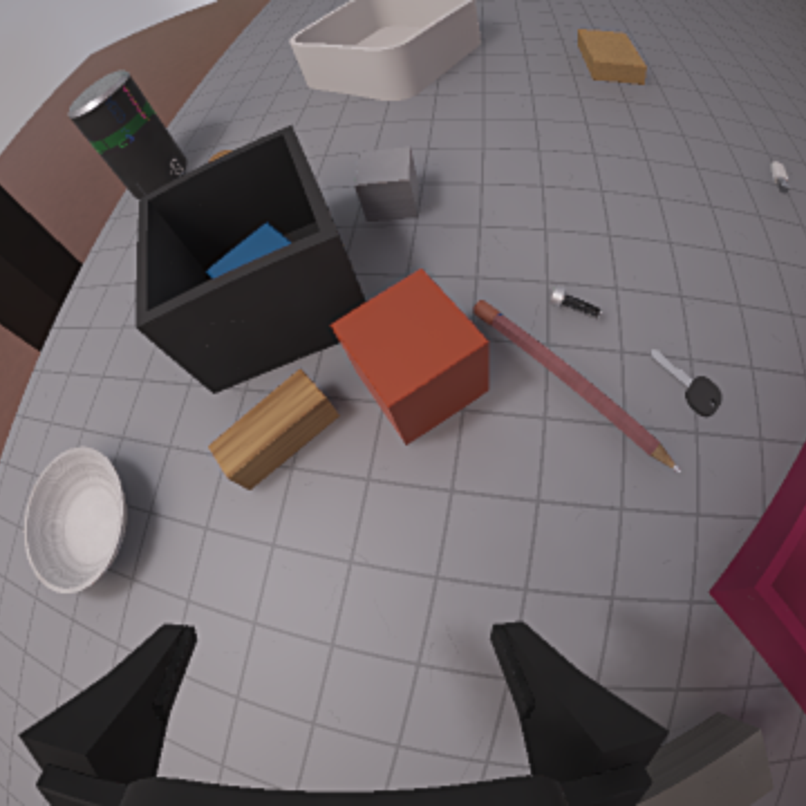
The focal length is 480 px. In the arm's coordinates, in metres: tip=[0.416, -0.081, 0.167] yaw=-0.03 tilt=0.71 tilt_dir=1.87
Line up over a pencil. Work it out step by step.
Pencil: pixel (574, 381)
Where the gripper would land if lowered vertically: (408, 619)
Gap right in the picture ≈ 0.094 m
Gap up in the picture ≈ 0.109 m
Picture right, in the arm's axes = (cos(yaw), sin(yaw)) = (cos(-0.03), sin(-0.03)) = (1.000, -0.030)
Picture up, in the arm's axes = (-sin(yaw), cos(yaw)) = (0.030, 1.000)
Move = gap right × picture right + gap up × picture up = 0.094 × (1.000, -0.030) + 0.109 × (0.030, 1.000) = (0.097, 0.106) m
New position = tip + move = (0.416, -0.081) + (0.097, 0.106) = (0.513, 0.025) m
Length of the move = √(0.097² + 0.106²) = 0.144 m
Already lined up (within 0.02 m)? 0.144 ≥ 0.02, so no
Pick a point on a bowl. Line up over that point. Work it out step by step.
Bowl: pixel (75, 520)
Where the gripper would land if lowered vertically: (408, 619)
Gap right in the picture ≈ -0.220 m
Gap up in the picture ≈ 0.051 m
Picture right, in the arm's axes = (cos(yaw), sin(yaw)) = (cos(-0.03), sin(-0.03)) = (1.000, -0.030)
Picture up, in the arm's axes = (-sin(yaw), cos(yaw)) = (0.030, 1.000)
Move = gap right × picture right + gap up × picture up = -0.220 × (1.000, -0.030) + 0.051 × (0.030, 1.000) = (-0.218, 0.058) m
New position = tip + move = (0.416, -0.081) + (-0.218, 0.058) = (0.198, -0.023) m
Length of the move = √((-0.218)² + 0.058²) = 0.226 m
Already lined up (within 0.02 m)? 0.226 ≥ 0.02, so no
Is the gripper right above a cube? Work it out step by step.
Cube: pixel (415, 354)
Where the gripper would land if lowered vertically: (408, 619)
Gap right in the picture ≈ 0.016 m
Gap up in the picture ≈ 0.112 m
Picture right, in the arm's axes = (cos(yaw), sin(yaw)) = (cos(-0.03), sin(-0.03)) = (1.000, -0.030)
Picture up, in the arm's axes = (-sin(yaw), cos(yaw)) = (0.030, 1.000)
Move = gap right × picture right + gap up × picture up = 0.016 × (1.000, -0.030) + 0.112 × (0.030, 1.000) = (0.019, 0.112) m
New position = tip + move = (0.416, -0.081) + (0.019, 0.112) = (0.435, 0.031) m
Length of the move = √(0.019² + 0.112²) = 0.114 m
Lined up (within 0.02 m)? 0.114 ≥ 0.02, so no
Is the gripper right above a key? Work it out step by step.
Key: pixel (695, 388)
Where the gripper would land if lowered vertically: (408, 619)
Gap right in the picture ≈ 0.165 m
Gap up in the picture ≈ 0.099 m
Picture right, in the arm's axes = (cos(yaw), sin(yaw)) = (cos(-0.03), sin(-0.03)) = (1.000, -0.030)
Picture up, in the arm's axes = (-sin(yaw), cos(yaw)) = (0.030, 1.000)
Move = gap right × picture right + gap up × picture up = 0.165 × (1.000, -0.030) + 0.099 × (0.030, 1.000) = (0.168, 0.094) m
New position = tip + move = (0.416, -0.081) + (0.168, 0.094) = (0.584, 0.013) m
Length of the move = √(0.168² + 0.094²) = 0.193 m
Lined up (within 0.02 m)? 0.193 ≥ 0.02, so no
